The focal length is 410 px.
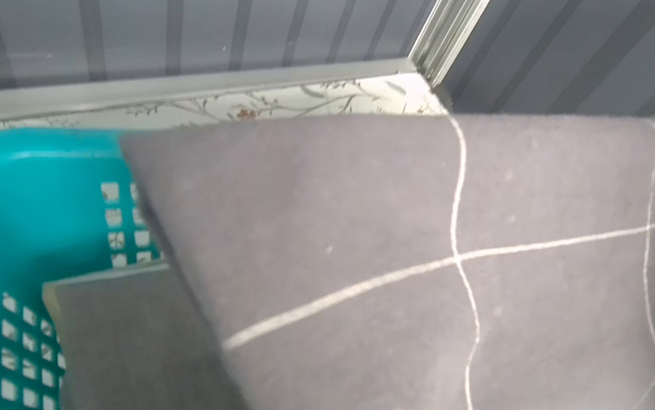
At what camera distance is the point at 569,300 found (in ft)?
0.38

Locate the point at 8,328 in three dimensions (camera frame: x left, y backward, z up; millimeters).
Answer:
(115, -167, -44)

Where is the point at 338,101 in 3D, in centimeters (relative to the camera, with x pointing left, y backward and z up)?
(-1.4, -42.3, 9.1)

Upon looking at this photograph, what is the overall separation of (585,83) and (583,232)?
366 millimetres

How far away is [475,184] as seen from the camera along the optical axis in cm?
10.0

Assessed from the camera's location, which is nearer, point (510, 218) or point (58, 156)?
point (510, 218)

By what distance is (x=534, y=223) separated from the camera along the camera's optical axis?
10.8 cm

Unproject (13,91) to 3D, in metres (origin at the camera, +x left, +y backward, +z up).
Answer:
(0.207, -0.327, 0.068)

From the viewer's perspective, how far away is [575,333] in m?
0.12

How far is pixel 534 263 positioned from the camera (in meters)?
0.11

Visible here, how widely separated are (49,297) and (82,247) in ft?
0.13

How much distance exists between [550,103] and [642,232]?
1.173 ft

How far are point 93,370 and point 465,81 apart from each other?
49.0cm

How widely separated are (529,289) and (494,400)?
1.20 inches

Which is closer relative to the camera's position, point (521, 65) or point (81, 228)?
point (81, 228)

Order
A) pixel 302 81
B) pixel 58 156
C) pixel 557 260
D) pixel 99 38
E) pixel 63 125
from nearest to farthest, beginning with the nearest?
1. pixel 557 260
2. pixel 58 156
3. pixel 63 125
4. pixel 99 38
5. pixel 302 81

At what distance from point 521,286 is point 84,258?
0.642 feet

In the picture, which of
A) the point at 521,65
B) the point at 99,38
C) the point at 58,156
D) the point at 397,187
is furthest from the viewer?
the point at 521,65

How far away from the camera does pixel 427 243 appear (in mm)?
91

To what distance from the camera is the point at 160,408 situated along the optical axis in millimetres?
153

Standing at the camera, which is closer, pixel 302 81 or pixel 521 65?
pixel 302 81

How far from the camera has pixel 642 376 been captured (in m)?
0.13

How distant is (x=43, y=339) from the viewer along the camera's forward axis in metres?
0.19
